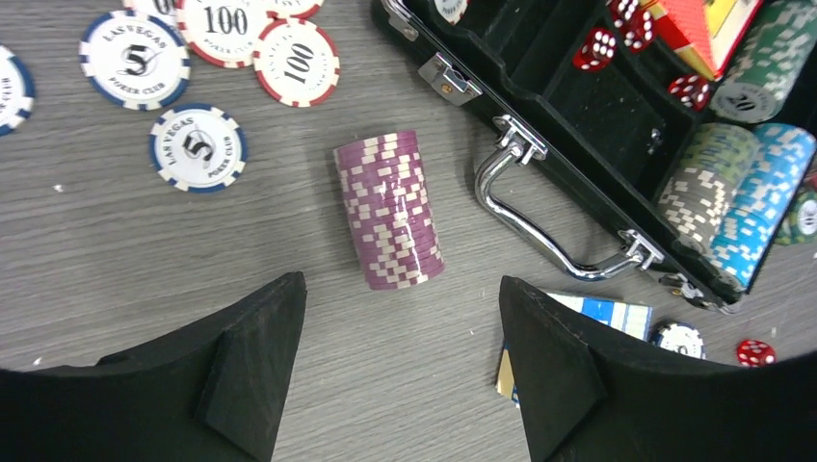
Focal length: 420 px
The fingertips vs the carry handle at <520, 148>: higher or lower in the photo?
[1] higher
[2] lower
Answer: 2
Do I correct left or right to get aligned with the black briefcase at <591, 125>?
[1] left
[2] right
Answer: 2
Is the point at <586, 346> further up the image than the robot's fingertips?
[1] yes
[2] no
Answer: 2
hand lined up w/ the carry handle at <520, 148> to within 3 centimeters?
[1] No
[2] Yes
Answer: 1
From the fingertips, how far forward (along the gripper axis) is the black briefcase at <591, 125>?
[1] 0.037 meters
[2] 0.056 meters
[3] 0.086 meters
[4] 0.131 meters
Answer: 4
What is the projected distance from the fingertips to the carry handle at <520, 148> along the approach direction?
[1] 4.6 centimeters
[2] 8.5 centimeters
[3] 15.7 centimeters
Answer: 2
